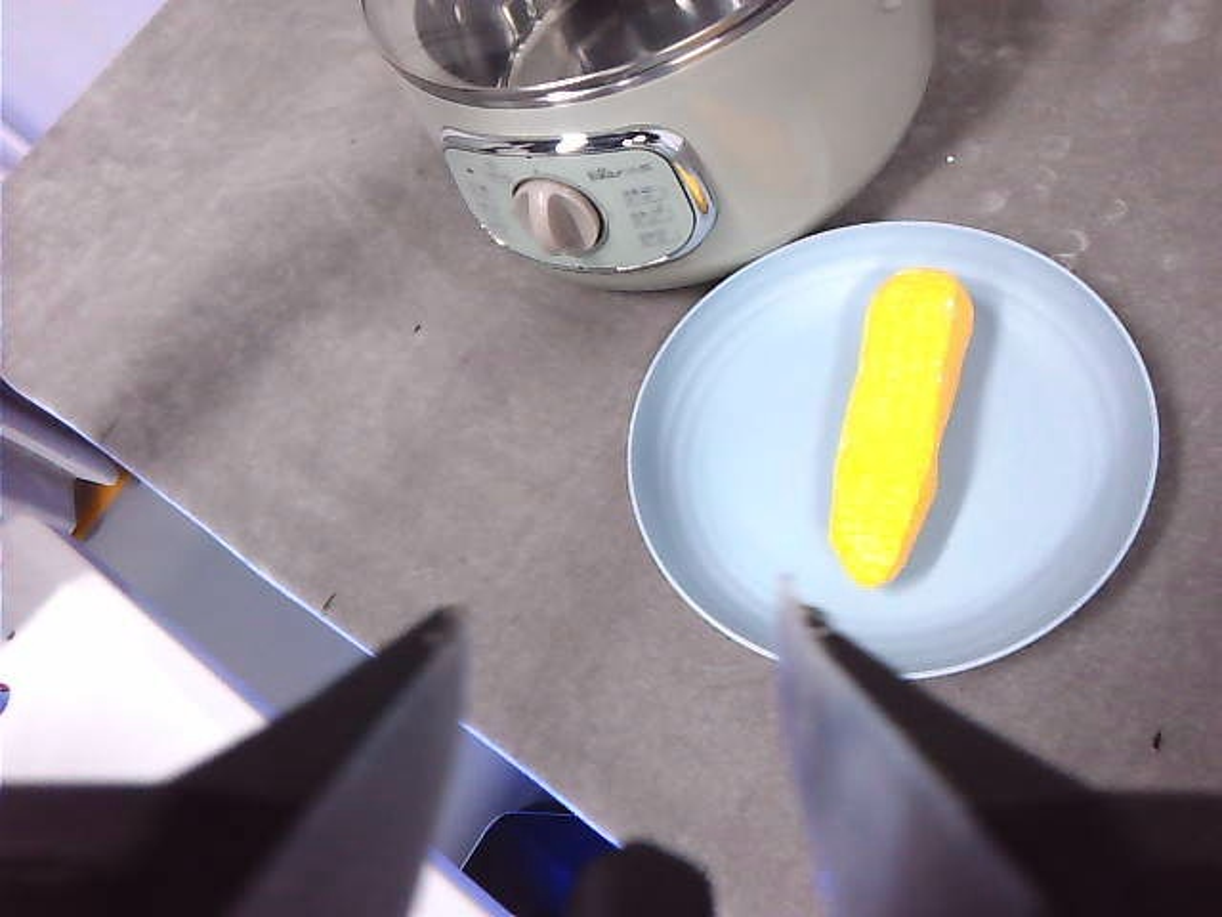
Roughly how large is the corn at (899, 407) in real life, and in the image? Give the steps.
Physical size ~ 12.8 cm
Edges: (860, 582), (931, 269)
Apparent size = sqrt((931 - 860)**2 + (582 - 269)**2) = 321 px
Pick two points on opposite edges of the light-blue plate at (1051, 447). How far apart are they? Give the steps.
Physical size ~ 19.9 cm
Edges: (637, 407), (1151, 482)
Apparent size = sqrt((1151 - 637)**2 + (482 - 407)**2) = 519 px
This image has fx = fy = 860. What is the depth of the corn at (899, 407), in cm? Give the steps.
Depth = focal length * physical size / apparent size = 860 * 12.8 / 321 = 34.3 cm
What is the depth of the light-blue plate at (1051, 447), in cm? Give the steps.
Depth = focal length * physical size / apparent size = 860 * 19.9 / 519 = 33.0 cm
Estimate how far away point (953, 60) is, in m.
0.438
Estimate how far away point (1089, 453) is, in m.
0.326
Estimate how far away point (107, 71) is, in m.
0.734
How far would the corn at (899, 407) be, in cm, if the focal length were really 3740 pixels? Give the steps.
Depth = focal length * physical size / apparent size = 3740 * 12.8 / 321 = 149.1 cm
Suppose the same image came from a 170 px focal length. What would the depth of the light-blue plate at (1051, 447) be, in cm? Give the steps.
Depth = focal length * physical size / apparent size = 170 * 19.9 / 519 = 6.5 cm
